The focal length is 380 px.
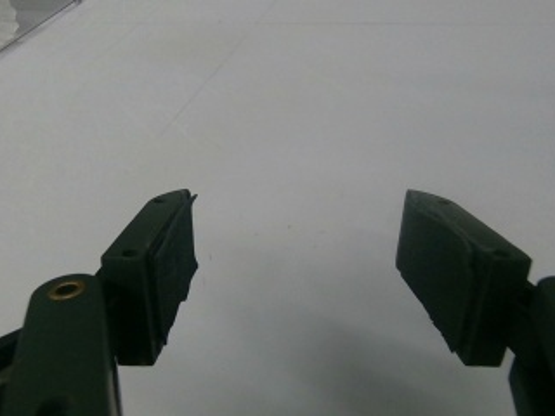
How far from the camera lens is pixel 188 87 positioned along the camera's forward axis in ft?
0.804

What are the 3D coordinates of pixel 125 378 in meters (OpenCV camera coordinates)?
(-0.053, 0.059, 0.129)

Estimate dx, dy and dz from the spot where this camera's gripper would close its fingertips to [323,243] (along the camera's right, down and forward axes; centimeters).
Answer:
(1.3, 0.8, 3.7)

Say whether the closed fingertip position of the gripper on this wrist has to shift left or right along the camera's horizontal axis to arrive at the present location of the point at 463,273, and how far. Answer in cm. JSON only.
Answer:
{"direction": "right", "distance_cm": 3.0}

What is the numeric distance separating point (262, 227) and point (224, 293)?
0.107ft

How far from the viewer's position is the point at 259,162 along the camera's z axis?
0.187 m

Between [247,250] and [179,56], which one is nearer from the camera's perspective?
[247,250]

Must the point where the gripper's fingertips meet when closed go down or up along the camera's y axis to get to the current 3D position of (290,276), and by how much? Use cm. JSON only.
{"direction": "down", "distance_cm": 1.9}

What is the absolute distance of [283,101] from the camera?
216 millimetres

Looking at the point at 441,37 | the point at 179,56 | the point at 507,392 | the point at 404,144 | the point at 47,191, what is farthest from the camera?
the point at 179,56

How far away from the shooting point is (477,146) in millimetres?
169

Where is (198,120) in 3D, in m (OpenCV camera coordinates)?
(-0.046, -0.051, 0.219)

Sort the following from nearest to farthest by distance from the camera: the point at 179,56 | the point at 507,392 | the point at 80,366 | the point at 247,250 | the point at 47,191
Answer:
the point at 80,366 < the point at 507,392 < the point at 247,250 < the point at 47,191 < the point at 179,56

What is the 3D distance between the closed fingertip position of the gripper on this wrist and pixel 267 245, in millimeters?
43

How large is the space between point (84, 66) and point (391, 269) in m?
0.285

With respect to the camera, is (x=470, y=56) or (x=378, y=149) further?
(x=470, y=56)

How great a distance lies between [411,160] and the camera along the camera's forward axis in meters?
0.171

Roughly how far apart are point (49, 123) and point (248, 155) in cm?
15.3

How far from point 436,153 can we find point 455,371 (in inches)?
3.74

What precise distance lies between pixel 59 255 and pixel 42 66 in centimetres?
22.2

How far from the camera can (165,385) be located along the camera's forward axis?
125 millimetres

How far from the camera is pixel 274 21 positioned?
283 millimetres

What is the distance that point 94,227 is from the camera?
17.8 centimetres

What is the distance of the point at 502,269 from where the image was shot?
67 mm

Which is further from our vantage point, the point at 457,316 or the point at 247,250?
the point at 247,250

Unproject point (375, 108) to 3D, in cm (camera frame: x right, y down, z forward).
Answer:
(5.1, -5.2, 19.8)

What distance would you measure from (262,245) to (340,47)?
0.154m
